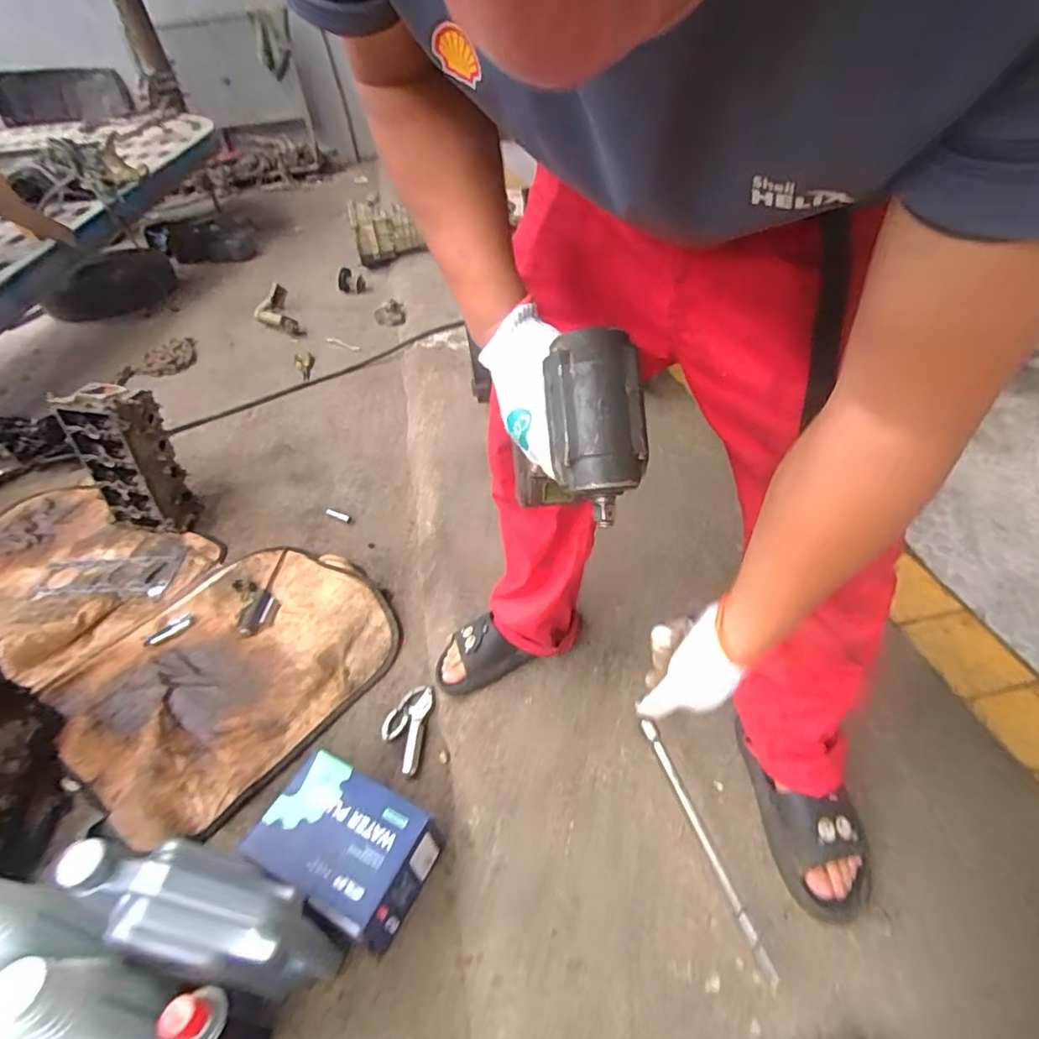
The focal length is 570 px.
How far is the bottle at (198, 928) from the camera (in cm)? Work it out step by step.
Edges: (53, 868), (342, 958)
Actual size ≈ 36.0 cm
Size in pixels = √((342 - 53)² + (958 - 868)²) = 303 px
Distance from the camera = focal length × actual size / size in pixels = 570 × 36.0 / 303 = 67.7 cm
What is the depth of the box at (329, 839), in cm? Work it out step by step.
Edges: (279, 794), (415, 900)
Actual size ≈ 24.4 cm
Size in pixels = √((415 - 279)² + (900 - 794)²) = 172 px
Distance from the camera = focal length × actual size / size in pixels = 570 × 24.4 / 172 = 80.9 cm
